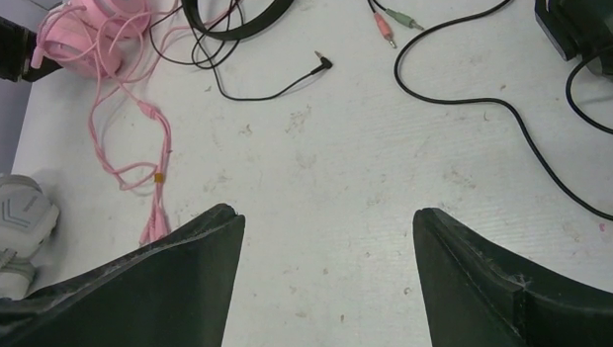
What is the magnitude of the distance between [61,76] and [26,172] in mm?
172

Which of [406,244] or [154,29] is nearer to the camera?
[406,244]

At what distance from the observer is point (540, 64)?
0.330m

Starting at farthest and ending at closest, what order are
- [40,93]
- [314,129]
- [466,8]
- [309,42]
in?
[40,93]
[309,42]
[314,129]
[466,8]

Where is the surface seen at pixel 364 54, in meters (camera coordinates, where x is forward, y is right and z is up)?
(0.426, 0.059, 0.119)

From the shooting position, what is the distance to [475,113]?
349 mm

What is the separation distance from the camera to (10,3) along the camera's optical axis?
2.693 ft

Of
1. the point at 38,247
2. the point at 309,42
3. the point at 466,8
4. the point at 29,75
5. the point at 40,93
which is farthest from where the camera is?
the point at 40,93

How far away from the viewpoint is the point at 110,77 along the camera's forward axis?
2.187ft

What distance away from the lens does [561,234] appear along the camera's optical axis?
11.53 inches

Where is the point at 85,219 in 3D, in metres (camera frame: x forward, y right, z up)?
(0.609, -0.302, -0.064)

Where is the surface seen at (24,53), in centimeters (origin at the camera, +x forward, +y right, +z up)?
(61.3, -39.2, 16.7)

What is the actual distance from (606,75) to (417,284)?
0.203 m

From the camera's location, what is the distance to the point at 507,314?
0.232ft

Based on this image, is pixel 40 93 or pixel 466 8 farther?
pixel 40 93

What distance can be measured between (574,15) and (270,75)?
1.017 ft

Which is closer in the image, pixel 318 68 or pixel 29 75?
pixel 318 68

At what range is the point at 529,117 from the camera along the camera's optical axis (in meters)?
0.324

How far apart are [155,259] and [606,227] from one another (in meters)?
0.301

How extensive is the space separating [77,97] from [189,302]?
28.11 inches

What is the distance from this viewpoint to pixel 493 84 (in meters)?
0.346

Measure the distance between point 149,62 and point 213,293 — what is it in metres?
0.576

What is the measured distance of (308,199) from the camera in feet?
1.371
